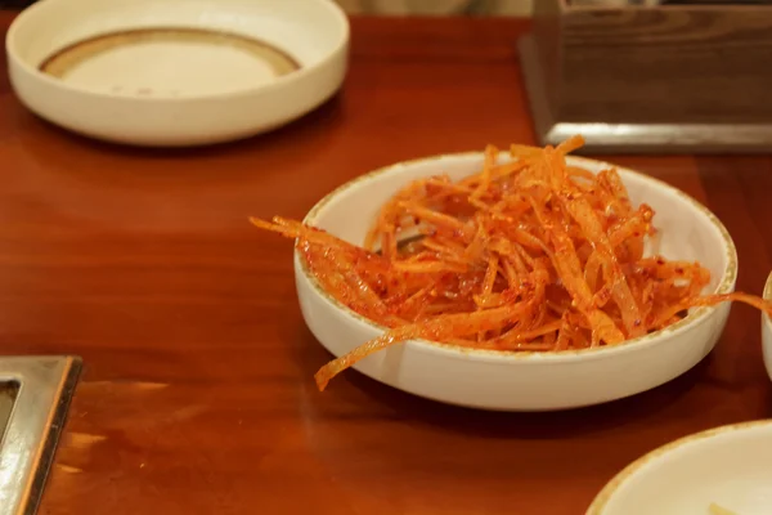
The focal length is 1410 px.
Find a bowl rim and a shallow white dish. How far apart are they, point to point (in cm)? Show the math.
Bowl rim: at (533, 357), depth ≈ 37.1 cm
Shallow white dish: at (523, 370), depth ≈ 37.2 cm
Gap in the image plane ≈ 0.4 cm
Depth gap = 37.2 - 37.1 = 0.1 cm
Total distance = √(gap in the image plane² + depth gap²) = √(0.4² + 0.1²) = 0.4 cm
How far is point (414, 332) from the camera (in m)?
0.378
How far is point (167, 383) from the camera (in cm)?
42.0
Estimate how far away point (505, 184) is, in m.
0.458
